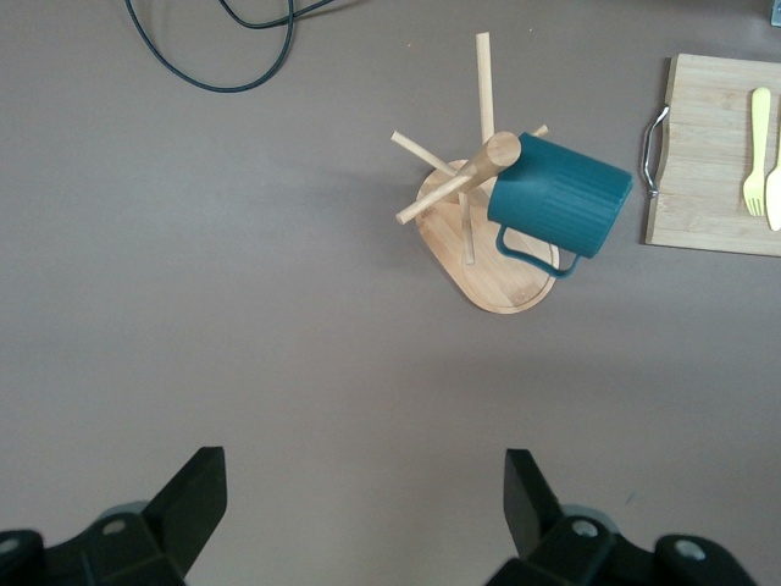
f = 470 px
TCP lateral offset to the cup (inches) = right by 5
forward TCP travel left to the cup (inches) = 8
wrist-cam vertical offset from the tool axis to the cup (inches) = up by 5
